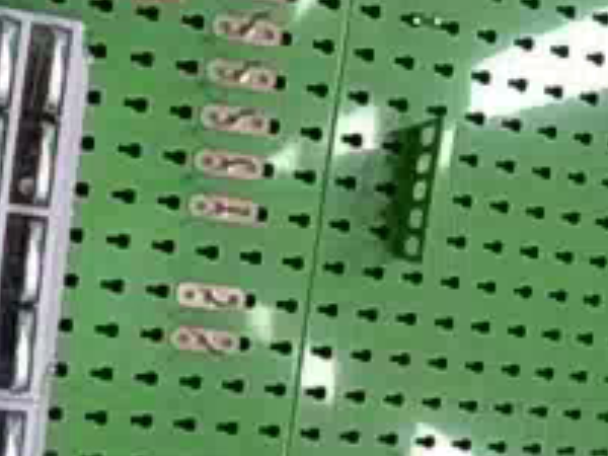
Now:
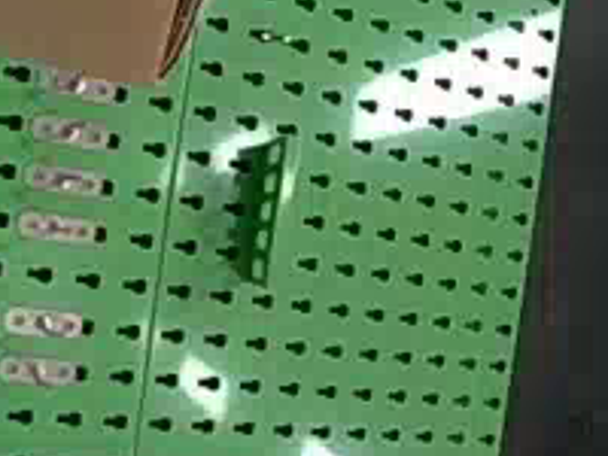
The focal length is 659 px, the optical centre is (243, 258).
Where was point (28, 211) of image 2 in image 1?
[198, 193]
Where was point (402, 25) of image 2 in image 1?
[553, 1]
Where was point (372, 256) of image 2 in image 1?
[521, 234]
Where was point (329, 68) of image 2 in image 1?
[478, 48]
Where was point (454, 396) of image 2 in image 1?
[604, 375]
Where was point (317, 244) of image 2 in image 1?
[467, 222]
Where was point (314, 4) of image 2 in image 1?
out of view
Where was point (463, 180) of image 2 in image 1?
out of view
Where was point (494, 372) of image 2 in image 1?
out of view
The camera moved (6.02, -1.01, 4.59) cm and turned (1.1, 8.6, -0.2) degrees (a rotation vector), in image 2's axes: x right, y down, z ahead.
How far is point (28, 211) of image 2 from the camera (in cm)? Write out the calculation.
Same point in image 1: (198, 193)
Lens distortion: small
With the camera's turn undone = (198, 193) rotated by (-1.1, -8.6, 0.2) degrees = (97, 204)
Shift in x = 97 - 28 = 69 px
Pixels from centre = 97 - 243 = -146 px
Depth = (focal length × move right - pixels from centre × move ahead) / shift = (659 × 6.02 - (-146) × 4.59) / 69 = (3967.18 - (-670.14)) / 69 = 4637.32 / 69 = 67.2 cm
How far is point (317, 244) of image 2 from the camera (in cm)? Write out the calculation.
Same point in image 1: (467, 222)
Lens distortion: small
With the camera's turn undone = (467, 222) rotated by (-1.1, -8.6, 0.2) degrees = (361, 236)
Shift in x = 361 - 317 = 44 px
Pixels from centre = 361 - 243 = 118 px
Depth = (focal length × move right - pixels from centre × move ahead) / shift = (659 × 6.02 - 118 × 4.59) / 44 = (3967.18 - 541.62) / 44 = 3425.56 / 44 = 77.9 cm
